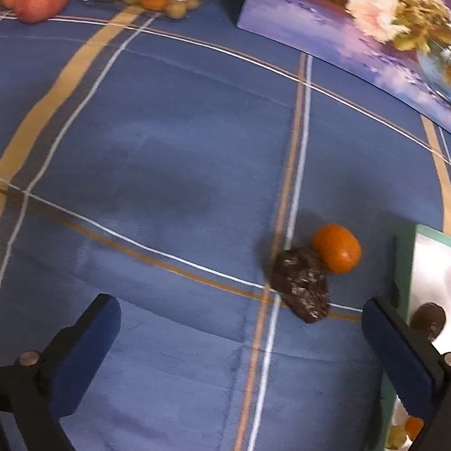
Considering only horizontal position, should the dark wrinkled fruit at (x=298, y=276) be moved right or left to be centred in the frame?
left

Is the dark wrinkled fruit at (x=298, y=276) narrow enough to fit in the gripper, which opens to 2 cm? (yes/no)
No.

